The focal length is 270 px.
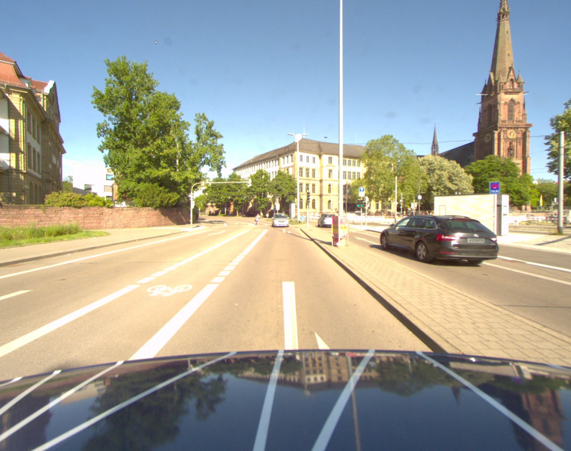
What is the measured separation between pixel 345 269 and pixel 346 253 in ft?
8.80

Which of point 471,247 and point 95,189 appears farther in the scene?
point 95,189

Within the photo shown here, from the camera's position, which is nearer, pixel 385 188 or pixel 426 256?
pixel 426 256

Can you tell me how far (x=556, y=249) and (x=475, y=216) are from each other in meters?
5.84

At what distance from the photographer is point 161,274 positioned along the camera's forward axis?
7.86 meters

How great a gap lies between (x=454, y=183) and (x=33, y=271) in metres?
75.6

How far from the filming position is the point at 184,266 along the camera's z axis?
9.01m

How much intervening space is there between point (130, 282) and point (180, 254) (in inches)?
187

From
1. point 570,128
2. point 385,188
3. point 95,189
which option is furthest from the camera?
point 95,189

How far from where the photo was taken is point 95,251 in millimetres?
13050

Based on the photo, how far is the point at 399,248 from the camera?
974cm

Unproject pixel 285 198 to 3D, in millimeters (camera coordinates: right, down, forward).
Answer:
(165, -7092, 69020)

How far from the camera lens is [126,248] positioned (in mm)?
14169

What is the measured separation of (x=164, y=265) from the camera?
917 cm

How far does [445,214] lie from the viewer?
19.6 meters

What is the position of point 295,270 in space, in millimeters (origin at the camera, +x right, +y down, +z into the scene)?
(285, 1306, 7924)

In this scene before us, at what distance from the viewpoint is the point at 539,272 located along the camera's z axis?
803 cm

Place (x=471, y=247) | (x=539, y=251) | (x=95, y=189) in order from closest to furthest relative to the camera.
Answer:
1. (x=471, y=247)
2. (x=539, y=251)
3. (x=95, y=189)

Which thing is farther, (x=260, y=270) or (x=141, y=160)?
(x=141, y=160)

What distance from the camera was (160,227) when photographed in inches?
1231

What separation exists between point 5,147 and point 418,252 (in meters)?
41.2

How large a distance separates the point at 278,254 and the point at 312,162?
71384 millimetres

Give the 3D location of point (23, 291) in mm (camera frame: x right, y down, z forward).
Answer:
(-6127, 1543, 6233)
